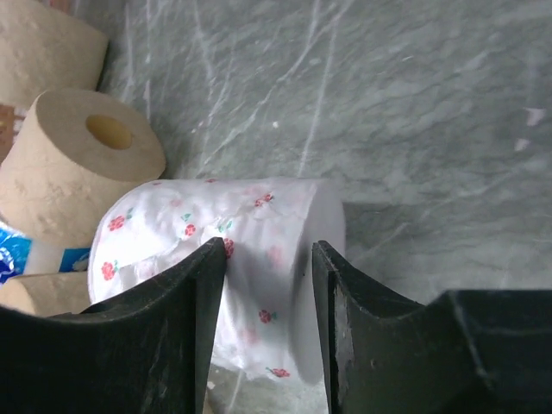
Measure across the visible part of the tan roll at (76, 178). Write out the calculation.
Actual span ≈ 14.5 cm
Endpoints: (45, 241), (116, 100)
Span in pixels = √((116 - 45)² + (241 - 100)²) = 158 px
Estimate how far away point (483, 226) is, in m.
0.184
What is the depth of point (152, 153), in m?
0.319
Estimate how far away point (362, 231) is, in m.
0.222
